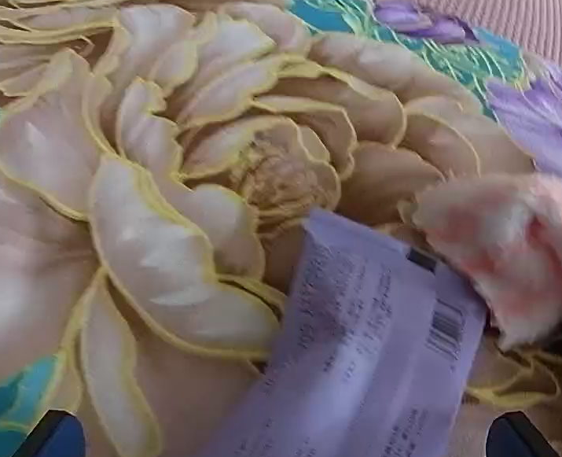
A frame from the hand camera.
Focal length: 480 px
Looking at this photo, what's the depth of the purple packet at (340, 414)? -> 4.0 in
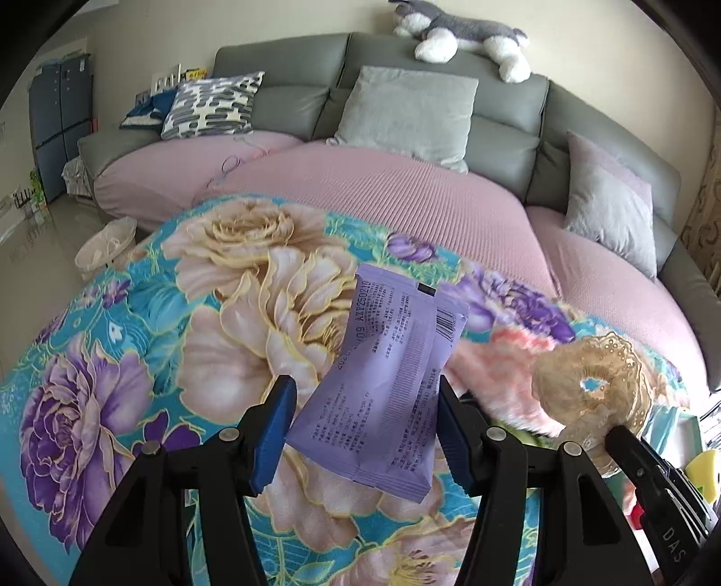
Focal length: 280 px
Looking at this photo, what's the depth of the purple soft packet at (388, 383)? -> 4.0 in
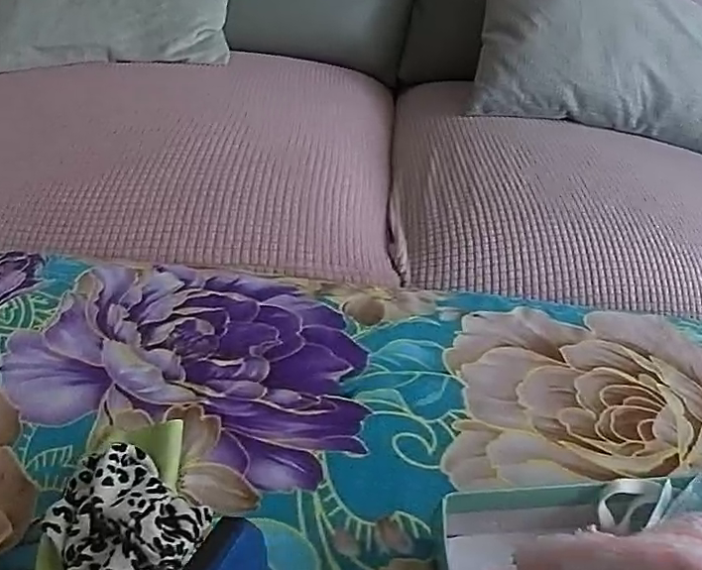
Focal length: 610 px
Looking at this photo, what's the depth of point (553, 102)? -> 27.0 in
